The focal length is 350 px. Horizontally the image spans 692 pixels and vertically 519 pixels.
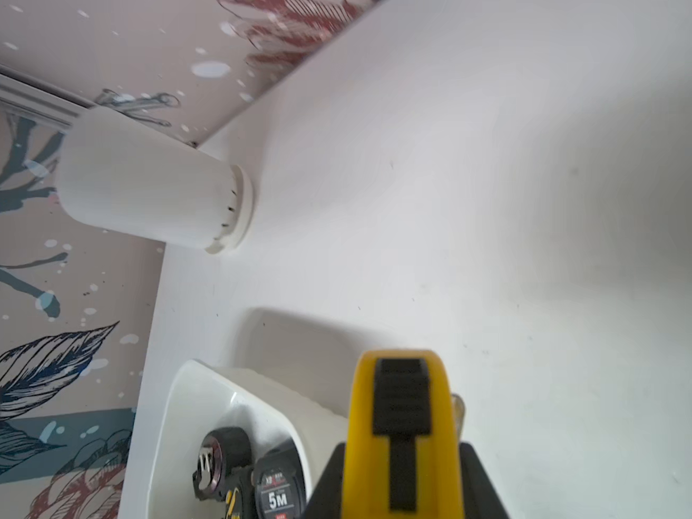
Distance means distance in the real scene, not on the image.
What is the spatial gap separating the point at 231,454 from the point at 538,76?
1.266 ft

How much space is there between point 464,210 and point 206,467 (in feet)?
1.06

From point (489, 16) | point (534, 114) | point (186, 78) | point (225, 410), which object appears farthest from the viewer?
point (186, 78)

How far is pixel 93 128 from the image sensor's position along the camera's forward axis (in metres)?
0.36

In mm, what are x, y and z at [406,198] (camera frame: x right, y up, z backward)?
(50, 46, -281)

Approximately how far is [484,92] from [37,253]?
2.343 ft

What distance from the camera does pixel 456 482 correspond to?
0.225 ft

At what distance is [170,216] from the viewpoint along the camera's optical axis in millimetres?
422

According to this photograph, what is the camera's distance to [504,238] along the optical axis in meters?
0.21

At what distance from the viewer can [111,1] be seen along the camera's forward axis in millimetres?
482

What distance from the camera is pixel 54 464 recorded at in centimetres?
63.5

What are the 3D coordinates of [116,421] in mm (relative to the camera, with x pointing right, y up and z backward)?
(-391, -264, -688)

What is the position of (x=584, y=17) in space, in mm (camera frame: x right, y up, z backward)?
(147, 139, -198)

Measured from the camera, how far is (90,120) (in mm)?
361

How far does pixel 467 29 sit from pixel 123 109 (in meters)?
0.64

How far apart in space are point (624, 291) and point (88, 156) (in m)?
0.43

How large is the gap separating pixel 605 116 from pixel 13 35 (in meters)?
0.73

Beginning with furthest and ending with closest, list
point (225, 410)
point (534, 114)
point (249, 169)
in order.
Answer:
point (249, 169)
point (225, 410)
point (534, 114)

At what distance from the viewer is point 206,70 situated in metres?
0.56

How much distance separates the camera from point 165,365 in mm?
597

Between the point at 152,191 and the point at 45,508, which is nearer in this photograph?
the point at 152,191

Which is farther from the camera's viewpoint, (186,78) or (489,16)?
(186,78)
